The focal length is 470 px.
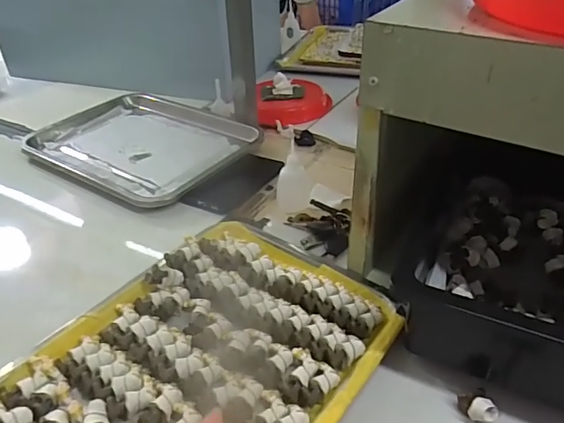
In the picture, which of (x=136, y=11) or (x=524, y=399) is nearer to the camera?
(x=524, y=399)

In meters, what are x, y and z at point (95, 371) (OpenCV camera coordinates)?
(-0.163, 0.140, 0.416)

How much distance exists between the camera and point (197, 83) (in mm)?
1291

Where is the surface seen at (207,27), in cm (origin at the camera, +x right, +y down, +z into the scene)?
(-19.4, -47.6, 123.1)

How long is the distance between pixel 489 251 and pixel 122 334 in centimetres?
39.0

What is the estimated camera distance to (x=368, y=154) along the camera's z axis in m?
0.431

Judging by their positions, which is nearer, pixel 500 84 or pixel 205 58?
pixel 500 84

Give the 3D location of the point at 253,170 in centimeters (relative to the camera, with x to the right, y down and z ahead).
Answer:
(-4.7, -6.8, 78.4)

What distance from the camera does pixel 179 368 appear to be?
41.7 centimetres

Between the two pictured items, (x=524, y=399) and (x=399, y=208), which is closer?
(x=524, y=399)

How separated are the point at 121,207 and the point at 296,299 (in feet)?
1.008

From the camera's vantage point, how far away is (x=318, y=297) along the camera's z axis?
48.4 centimetres

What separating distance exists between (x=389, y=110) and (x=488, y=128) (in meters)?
0.080

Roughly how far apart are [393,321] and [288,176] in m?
0.256

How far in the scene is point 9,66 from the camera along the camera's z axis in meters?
1.153

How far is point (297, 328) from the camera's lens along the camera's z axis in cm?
45.1

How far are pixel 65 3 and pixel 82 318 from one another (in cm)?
96.5

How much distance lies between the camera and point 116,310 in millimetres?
482

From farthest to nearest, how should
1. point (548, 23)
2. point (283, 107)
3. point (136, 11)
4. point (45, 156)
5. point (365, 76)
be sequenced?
point (136, 11) > point (283, 107) > point (45, 156) > point (365, 76) > point (548, 23)

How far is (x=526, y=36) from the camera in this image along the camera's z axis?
0.324m

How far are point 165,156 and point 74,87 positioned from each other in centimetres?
61.2

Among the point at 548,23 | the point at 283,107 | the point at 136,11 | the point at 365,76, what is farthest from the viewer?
the point at 136,11

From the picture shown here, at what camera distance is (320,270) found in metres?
0.522
